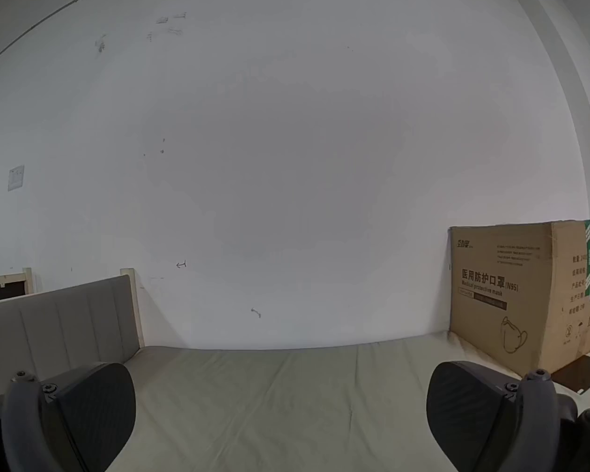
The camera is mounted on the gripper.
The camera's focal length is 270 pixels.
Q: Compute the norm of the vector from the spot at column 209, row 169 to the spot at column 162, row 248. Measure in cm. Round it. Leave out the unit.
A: 43
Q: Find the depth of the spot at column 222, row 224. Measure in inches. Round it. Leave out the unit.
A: 44
